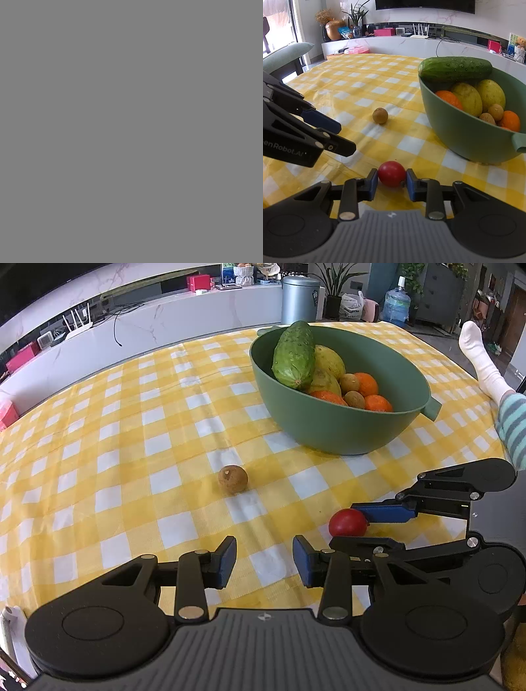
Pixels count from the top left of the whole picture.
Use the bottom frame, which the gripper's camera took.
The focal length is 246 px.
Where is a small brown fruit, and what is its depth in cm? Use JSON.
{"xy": [233, 479], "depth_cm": 20.4}
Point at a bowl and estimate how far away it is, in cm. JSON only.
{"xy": [345, 430], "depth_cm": 18.8}
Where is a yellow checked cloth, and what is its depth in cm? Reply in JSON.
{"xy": [116, 447], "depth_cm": 24.9}
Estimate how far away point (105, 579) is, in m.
0.069
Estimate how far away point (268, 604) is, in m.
0.161
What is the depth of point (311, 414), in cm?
18.6
